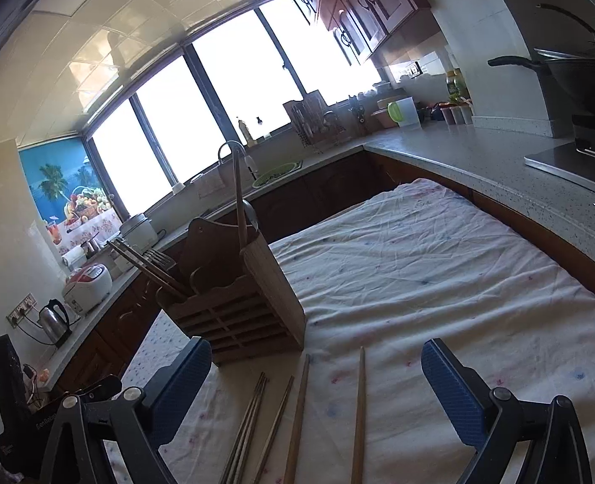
**Question:** Let me know the depth of the spot at 314,136.
**Answer:** Roughly 5.1 ft from the viewpoint.

**Question:** Say how far the spot at 314,136 is from the spot at 154,165.
**Answer:** Around 4.8 ft.

**Question:** what's the gap in depth from the spot at 487,215 to the spot at 154,165
**Answer:** The spot at 154,165 is 5.5 ft farther back.

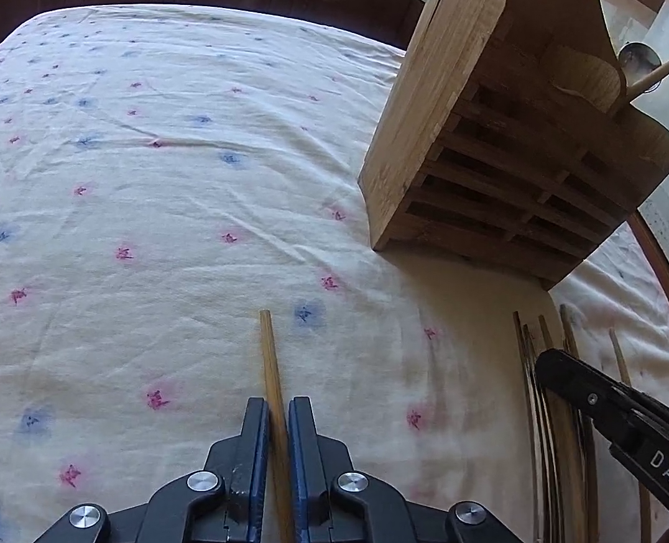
**Question:** Let me know the depth of the spot at 484,489.
**Answer:** Roughly 0.4 ft from the viewpoint.

**Question:** Say how far the spot at 477,497 is from the spot at 117,306.
**Answer:** Around 0.5 ft.

**Question:** what's the gap in depth from the spot at 308,517 to the spot at 451,251
**Answer:** The spot at 451,251 is 0.4 ft farther back.

